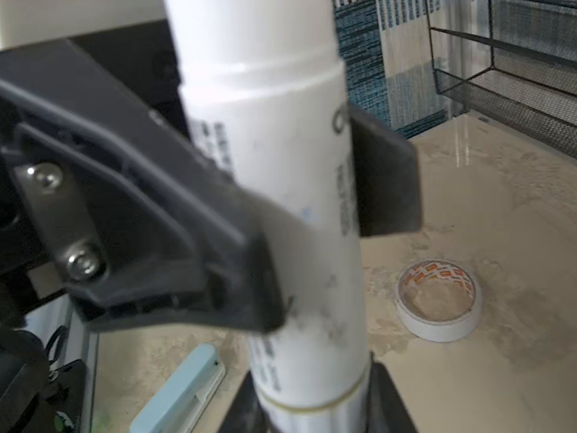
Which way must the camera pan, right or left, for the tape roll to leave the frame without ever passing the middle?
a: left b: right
a: left
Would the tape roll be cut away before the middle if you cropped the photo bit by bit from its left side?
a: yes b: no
b: no
